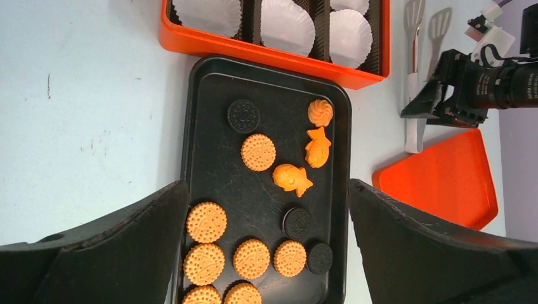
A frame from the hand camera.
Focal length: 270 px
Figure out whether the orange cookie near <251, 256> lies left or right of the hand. left
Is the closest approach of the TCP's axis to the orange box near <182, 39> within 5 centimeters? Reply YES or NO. NO
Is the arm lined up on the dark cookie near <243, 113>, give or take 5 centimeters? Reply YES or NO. NO
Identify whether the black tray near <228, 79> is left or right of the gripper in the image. left
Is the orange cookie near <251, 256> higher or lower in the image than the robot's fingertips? lower
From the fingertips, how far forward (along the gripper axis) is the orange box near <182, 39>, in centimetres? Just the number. 20.4
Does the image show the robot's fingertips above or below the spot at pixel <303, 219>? above
